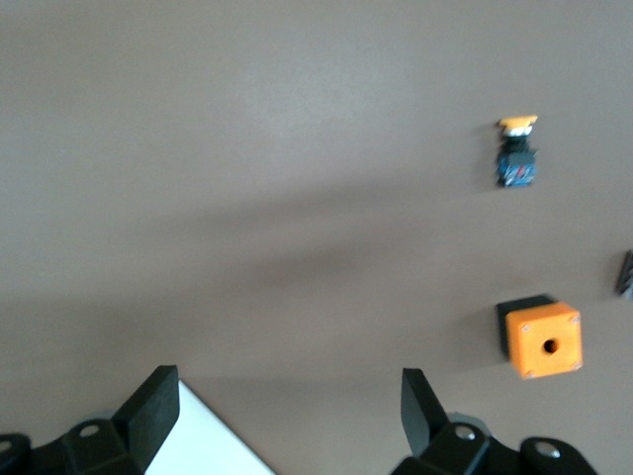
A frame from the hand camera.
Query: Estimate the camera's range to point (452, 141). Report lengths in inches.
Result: Around 18.4 in.
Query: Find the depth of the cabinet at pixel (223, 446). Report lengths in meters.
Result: Roughly 0.524 m from the viewpoint.
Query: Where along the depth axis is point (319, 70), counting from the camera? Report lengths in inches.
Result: Maybe 17.5 in.
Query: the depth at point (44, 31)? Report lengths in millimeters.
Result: Around 431 mm.
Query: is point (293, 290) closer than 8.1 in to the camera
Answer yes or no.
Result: no
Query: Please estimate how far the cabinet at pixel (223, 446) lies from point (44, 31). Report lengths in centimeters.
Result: 56.0 cm or so.
